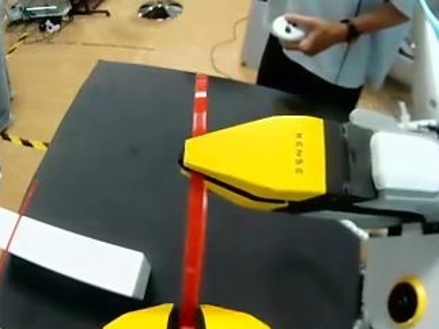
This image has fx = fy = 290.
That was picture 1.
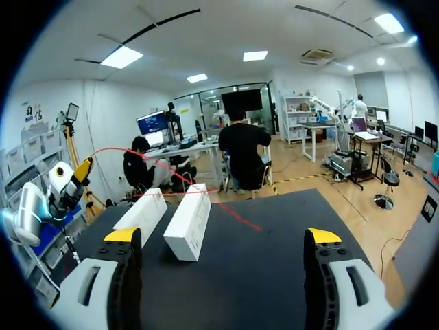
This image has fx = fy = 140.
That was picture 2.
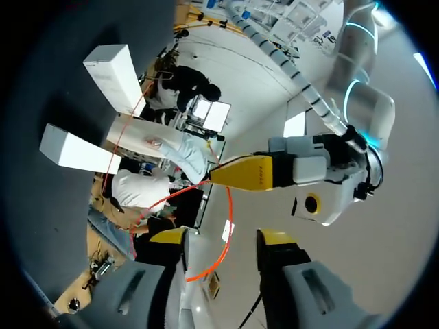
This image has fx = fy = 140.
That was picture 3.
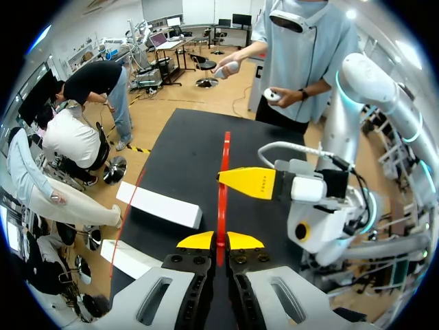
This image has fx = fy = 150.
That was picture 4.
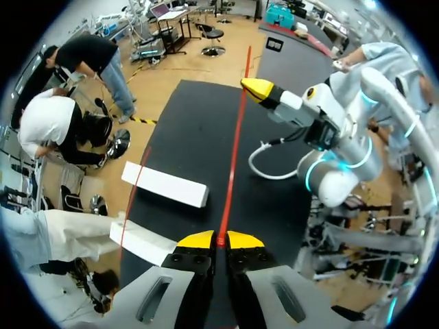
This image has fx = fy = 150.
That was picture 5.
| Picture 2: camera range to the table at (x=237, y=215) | 51.3 centimetres. |
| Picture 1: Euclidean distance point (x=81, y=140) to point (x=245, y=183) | 56.8 centimetres. |
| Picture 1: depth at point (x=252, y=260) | 48.8 centimetres. |
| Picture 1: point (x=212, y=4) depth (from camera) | 229.0 centimetres. |
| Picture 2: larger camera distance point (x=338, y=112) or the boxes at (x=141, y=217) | Point (x=338, y=112). |
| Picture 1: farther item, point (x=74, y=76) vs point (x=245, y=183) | Point (x=74, y=76). |
